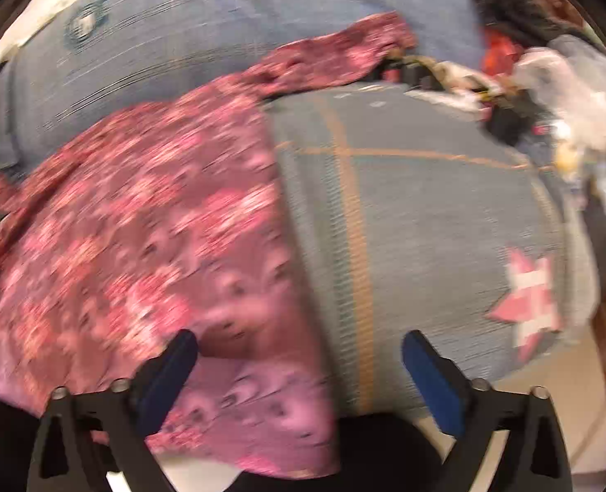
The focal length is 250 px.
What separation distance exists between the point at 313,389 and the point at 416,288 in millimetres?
85

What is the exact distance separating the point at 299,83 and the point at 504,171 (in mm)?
310

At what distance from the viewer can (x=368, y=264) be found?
5.88 inches

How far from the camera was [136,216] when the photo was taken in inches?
6.63

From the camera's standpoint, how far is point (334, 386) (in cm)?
12.3

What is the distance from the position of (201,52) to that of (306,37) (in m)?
0.211

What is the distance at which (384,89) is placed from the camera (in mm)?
347

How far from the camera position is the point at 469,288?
0.140m

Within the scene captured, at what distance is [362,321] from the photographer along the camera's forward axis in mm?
133

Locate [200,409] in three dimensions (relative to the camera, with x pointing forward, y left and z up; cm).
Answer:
(10.9, 5.6, -8.9)

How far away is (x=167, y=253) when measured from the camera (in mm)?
148

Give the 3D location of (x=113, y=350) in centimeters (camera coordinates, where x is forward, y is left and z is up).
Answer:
(11.9, 12.2, -6.6)

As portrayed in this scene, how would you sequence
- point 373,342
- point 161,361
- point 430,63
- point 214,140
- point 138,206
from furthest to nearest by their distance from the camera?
point 430,63 → point 214,140 → point 138,206 → point 373,342 → point 161,361

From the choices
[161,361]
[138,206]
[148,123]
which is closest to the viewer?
[161,361]

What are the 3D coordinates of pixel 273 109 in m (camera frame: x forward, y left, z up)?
(0.277, 0.035, 0.168)

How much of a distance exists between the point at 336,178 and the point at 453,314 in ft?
0.413

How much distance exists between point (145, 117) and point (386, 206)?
37.6 cm

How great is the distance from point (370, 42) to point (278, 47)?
0.183m

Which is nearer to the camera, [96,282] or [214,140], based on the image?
[96,282]

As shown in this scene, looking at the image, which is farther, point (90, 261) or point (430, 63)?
point (430, 63)

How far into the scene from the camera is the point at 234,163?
0.188 meters

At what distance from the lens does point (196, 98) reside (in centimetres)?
30.7

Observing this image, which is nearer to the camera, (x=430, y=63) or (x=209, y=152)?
(x=209, y=152)
